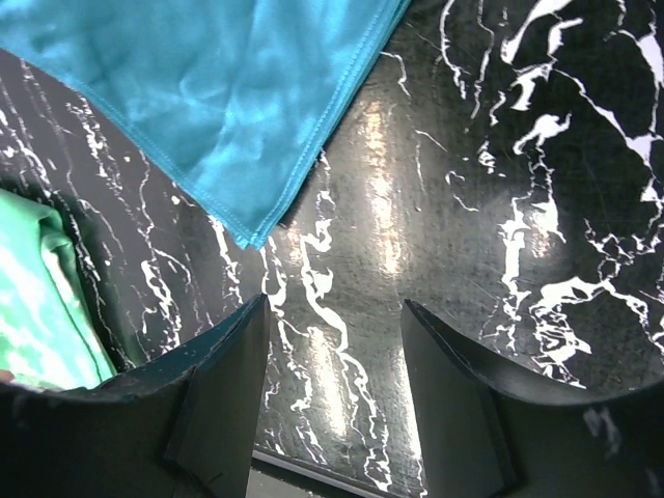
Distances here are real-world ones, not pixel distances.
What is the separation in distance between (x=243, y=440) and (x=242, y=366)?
0.068 feet

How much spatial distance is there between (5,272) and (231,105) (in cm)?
37.5

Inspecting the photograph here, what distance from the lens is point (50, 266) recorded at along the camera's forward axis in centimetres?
37.0

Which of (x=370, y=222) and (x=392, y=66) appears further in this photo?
(x=370, y=222)

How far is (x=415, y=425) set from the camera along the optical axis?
28.3cm

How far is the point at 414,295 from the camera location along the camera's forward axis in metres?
0.23

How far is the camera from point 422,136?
0.19 metres

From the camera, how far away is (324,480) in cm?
37.4

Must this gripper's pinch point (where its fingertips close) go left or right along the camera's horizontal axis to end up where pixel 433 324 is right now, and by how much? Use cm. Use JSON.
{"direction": "right", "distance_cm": 2.9}

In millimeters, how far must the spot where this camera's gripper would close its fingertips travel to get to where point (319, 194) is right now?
99

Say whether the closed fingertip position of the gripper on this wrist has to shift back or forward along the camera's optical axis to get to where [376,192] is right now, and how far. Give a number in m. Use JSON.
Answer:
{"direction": "forward", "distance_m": 0.066}

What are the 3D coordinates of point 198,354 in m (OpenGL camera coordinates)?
(-0.031, -0.023, -0.092)

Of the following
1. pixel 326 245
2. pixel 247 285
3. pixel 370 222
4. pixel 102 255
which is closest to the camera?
pixel 370 222

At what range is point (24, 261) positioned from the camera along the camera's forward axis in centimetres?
39.1

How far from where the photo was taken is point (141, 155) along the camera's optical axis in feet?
0.94

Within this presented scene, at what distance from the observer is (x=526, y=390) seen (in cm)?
6.8

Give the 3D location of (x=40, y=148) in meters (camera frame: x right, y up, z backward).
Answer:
(-0.251, 0.089, -0.341)

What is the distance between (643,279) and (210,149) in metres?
0.24

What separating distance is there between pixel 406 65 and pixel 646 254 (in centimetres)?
13.1

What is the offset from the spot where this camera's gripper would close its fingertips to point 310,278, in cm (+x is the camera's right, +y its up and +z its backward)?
(-1.5, 0.3, -11.5)

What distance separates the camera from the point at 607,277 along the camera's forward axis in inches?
7.12

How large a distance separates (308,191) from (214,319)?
16.1 centimetres

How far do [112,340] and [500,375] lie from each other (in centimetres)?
46.7

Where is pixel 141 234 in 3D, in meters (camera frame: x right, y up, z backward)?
(-0.159, 0.015, -0.330)

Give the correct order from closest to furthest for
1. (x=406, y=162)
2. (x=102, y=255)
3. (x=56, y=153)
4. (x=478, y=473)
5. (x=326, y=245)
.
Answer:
(x=478, y=473)
(x=406, y=162)
(x=326, y=245)
(x=56, y=153)
(x=102, y=255)

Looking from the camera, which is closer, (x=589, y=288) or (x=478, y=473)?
(x=478, y=473)

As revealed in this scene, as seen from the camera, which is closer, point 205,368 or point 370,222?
point 205,368
